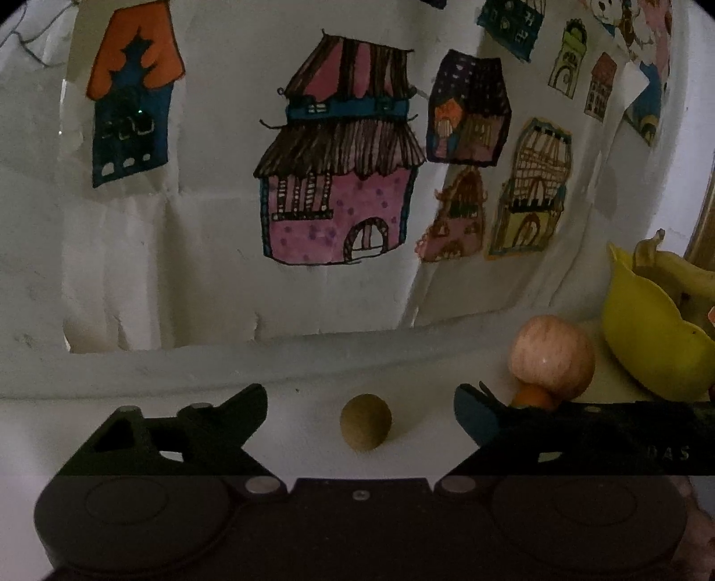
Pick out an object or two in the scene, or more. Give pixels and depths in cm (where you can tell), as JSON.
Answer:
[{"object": "apple", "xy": [552, 362], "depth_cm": 19.3}, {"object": "small round brown fruit", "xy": [365, 421], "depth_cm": 16.5}, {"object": "bowl", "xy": [648, 340]}, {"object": "small orange fruit", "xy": [532, 397], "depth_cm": 19.3}]

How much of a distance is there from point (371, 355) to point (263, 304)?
3.27 inches

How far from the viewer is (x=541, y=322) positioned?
8.25 inches

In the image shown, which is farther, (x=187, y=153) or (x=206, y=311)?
(x=206, y=311)

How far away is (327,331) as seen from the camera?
7.29 inches

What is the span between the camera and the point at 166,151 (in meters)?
0.111

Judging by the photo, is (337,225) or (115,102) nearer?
(115,102)

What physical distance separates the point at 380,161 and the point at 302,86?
5.2 centimetres

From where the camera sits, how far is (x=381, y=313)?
194mm

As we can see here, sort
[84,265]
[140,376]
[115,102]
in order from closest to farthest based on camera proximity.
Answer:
[115,102] → [84,265] → [140,376]

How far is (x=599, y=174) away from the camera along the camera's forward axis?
22.5cm

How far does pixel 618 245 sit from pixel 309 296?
0.368 metres

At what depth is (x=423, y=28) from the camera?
11.3 cm

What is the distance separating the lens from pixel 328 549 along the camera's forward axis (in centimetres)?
4.2

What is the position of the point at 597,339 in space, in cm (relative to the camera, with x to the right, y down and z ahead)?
(26.8, 3.6, 30.8)

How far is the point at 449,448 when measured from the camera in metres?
0.179

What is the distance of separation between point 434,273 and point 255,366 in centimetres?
11.7

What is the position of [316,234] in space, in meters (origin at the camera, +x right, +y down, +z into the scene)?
(-0.021, -0.035, 0.157)
